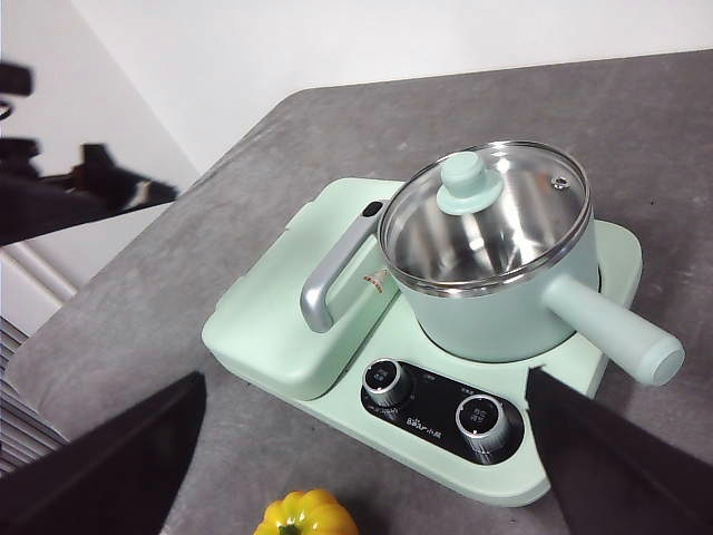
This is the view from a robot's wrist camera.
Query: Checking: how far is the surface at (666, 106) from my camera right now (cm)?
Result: 59.6cm, roughly.
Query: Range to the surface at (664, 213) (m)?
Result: It's 0.490m away.
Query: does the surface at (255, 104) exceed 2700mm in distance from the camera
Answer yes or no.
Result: No
